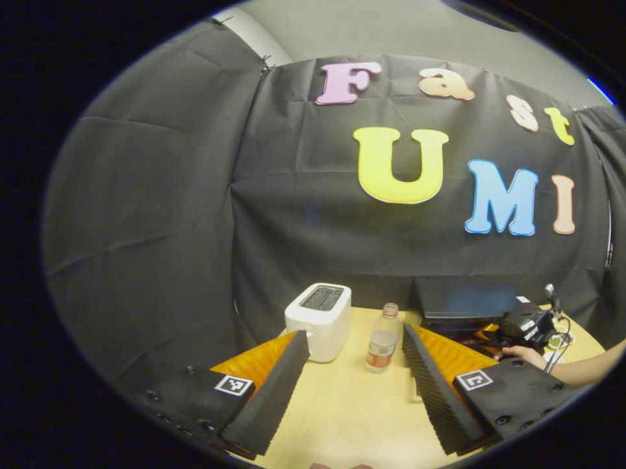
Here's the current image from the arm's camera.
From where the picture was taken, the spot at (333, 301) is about 549 mm away.
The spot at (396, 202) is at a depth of 697 mm.
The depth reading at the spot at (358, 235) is 765 mm.
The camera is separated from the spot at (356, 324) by 654 mm.
